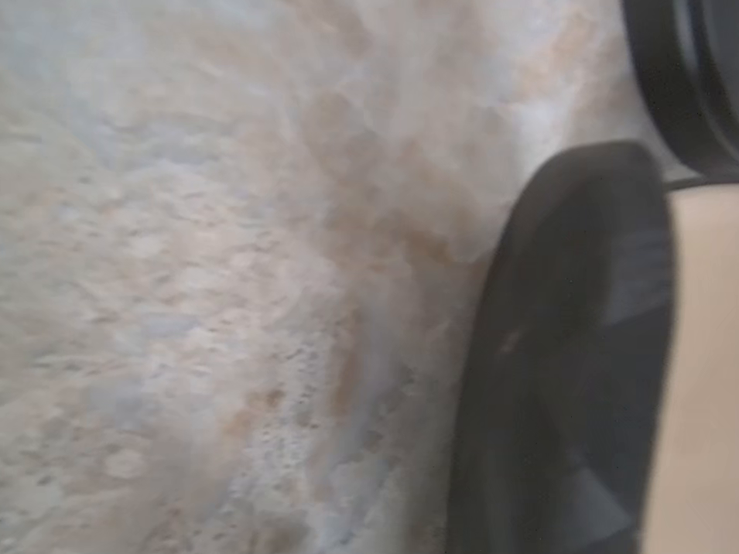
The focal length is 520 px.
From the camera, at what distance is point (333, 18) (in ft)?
0.291

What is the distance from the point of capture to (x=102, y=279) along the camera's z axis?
7.1 cm

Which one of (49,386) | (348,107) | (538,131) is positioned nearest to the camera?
(49,386)

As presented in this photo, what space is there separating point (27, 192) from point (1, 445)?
0.105ft

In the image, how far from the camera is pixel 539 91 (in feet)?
0.381

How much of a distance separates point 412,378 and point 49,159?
0.071 metres

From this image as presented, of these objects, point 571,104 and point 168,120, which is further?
point 571,104

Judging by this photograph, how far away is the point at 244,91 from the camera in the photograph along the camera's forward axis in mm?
81

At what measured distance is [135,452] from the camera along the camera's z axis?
7.4 centimetres

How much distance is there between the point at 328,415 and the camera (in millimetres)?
93

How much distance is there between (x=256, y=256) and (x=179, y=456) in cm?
3.3

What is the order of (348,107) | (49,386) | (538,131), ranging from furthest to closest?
(538,131)
(348,107)
(49,386)

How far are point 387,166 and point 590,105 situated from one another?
0.055 meters

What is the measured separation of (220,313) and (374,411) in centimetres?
3.6

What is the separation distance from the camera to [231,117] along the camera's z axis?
80 millimetres

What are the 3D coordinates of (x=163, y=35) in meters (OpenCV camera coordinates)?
(-0.029, -0.030, 0.074)

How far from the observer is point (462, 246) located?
4.25 inches

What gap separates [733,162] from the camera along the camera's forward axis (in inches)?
5.66

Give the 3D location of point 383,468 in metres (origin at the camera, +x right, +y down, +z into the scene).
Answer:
(0.003, 0.037, 0.101)

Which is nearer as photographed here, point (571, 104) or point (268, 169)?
point (268, 169)

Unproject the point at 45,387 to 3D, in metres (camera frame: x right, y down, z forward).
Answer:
(-0.045, 0.014, 0.067)

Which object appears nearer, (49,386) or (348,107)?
(49,386)

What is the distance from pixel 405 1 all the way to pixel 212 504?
0.280 feet
